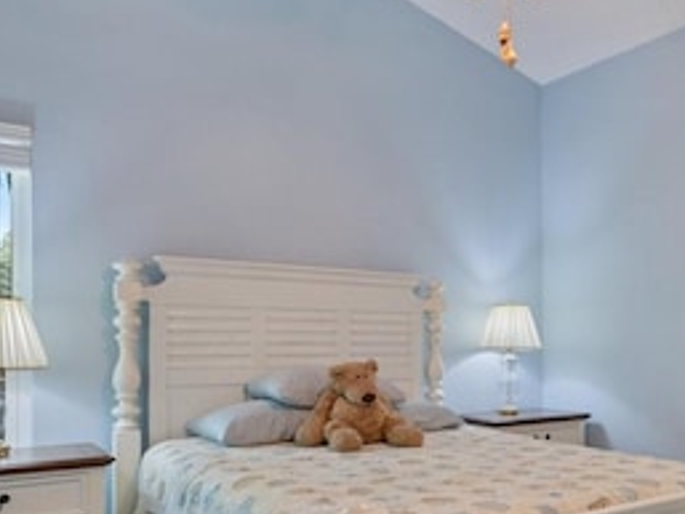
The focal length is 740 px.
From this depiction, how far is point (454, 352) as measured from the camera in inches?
163

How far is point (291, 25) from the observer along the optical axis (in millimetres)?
3889

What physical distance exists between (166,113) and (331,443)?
5.48ft

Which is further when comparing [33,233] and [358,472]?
[33,233]

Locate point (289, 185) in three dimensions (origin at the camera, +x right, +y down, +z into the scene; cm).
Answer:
(-22, -33, 379)

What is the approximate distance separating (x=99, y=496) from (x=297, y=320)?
121 cm

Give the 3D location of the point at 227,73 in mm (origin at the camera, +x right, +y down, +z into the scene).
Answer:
(-474, -817, 3711)

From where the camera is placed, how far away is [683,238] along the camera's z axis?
3.50 metres

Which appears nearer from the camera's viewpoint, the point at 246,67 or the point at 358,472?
the point at 358,472

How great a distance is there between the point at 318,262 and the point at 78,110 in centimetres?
118

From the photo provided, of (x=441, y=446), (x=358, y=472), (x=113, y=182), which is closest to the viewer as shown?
(x=358, y=472)

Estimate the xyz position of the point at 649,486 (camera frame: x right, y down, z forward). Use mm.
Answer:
(846, 634, 1863)

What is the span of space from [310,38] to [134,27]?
81cm

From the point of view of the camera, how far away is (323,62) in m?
3.94

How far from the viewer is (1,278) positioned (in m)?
3.33

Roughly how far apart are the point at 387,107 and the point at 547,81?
3.69 feet

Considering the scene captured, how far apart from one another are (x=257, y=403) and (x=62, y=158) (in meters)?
1.25

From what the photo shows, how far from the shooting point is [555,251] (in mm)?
4364

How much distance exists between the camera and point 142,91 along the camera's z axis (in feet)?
11.6

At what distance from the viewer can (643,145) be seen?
3.79m

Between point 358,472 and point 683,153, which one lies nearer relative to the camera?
point 358,472

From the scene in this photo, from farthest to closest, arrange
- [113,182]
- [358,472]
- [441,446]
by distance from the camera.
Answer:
[113,182] → [441,446] → [358,472]

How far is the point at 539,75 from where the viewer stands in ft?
14.7
